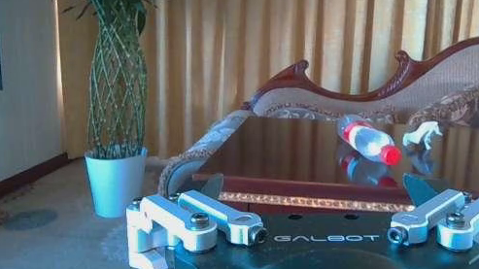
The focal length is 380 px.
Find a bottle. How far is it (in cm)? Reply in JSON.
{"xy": [376, 146], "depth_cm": 69.0}
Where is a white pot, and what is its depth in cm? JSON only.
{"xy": [115, 179], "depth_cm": 207.6}
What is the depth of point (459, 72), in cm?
209.8
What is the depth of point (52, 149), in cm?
277.3
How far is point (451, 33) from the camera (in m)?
2.674
